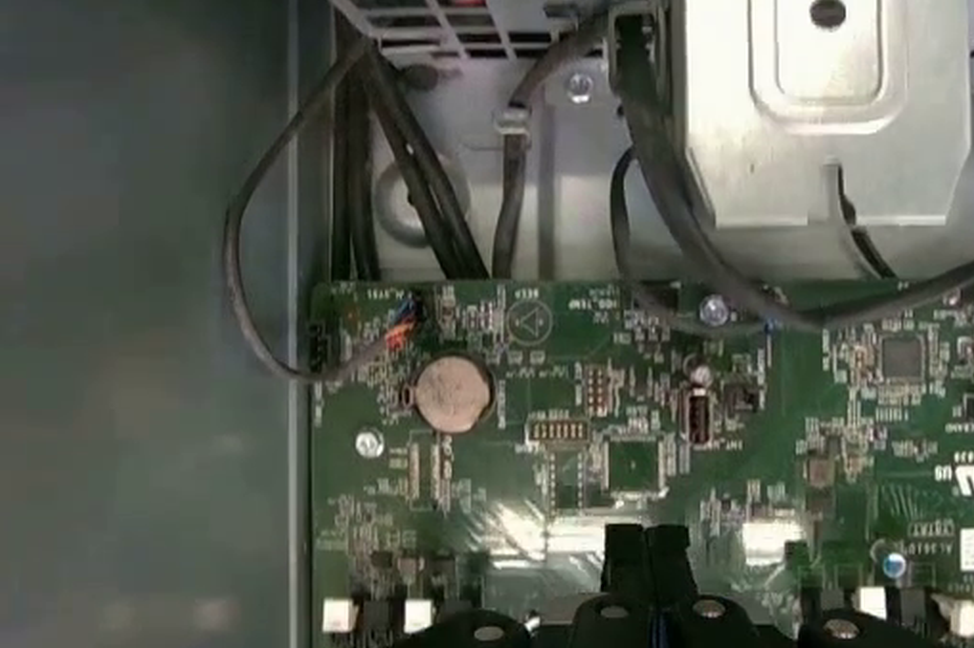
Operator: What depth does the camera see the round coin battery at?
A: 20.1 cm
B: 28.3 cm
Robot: A: 20.1 cm
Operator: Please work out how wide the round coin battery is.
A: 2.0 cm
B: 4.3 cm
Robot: A: 2.0 cm
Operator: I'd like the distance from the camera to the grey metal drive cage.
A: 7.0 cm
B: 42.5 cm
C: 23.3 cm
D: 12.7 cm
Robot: D: 12.7 cm
